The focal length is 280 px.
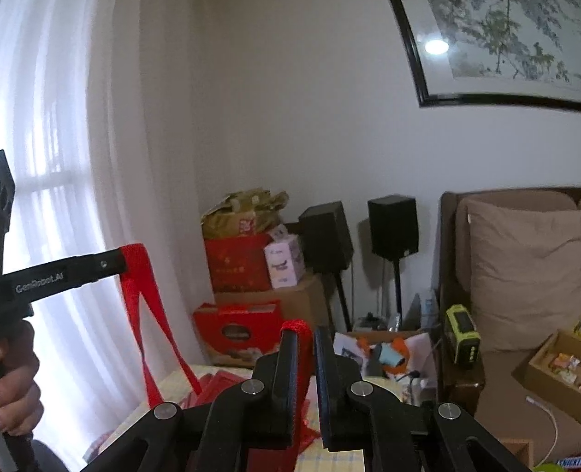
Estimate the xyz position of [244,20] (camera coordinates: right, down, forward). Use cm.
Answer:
(-24.9, -110.4, 112.9)

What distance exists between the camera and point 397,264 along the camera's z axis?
109.0 cm

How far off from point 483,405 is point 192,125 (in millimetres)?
1374

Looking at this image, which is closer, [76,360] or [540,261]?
[76,360]

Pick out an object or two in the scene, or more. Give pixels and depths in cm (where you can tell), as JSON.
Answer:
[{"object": "brown sofa", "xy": [518, 366], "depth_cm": 60.4}, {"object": "open cardboard box", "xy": [578, 375]}]

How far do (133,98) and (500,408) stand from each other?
1.396m

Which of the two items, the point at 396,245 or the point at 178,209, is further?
the point at 396,245

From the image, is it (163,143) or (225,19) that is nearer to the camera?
(163,143)

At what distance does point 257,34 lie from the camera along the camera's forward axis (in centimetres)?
113.8

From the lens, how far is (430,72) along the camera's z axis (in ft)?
3.155

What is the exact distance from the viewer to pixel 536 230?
724 millimetres

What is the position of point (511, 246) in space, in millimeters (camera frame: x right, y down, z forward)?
(746, 20, 749)

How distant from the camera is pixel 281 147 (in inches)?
49.68

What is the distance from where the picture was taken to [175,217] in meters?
0.922

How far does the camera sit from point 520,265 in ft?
2.369

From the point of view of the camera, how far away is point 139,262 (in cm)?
19.7

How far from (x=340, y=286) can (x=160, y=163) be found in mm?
816

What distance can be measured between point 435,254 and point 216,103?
1263 mm
